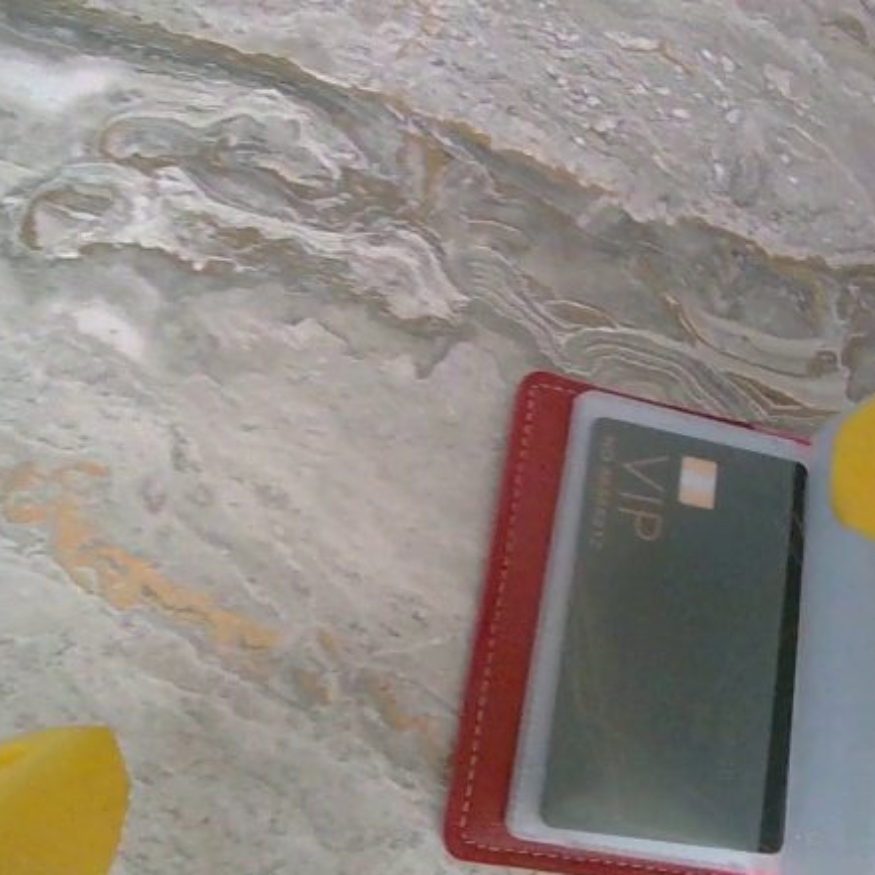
Lining my fingers up with the red card holder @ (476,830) takes a sideways move of 0.7 centimeters left.
Relative to my fingers, the black VIP credit card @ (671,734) is on my right.
In the end effector frame, the vertical misalignment between the approach axis and the red card holder is 6.0 centimeters down.
The camera sees the black VIP credit card at a depth of 16.2 centimeters.
Depth-wise, along the approach, the red card holder lies in front of the fingers by 4.2 centimeters.
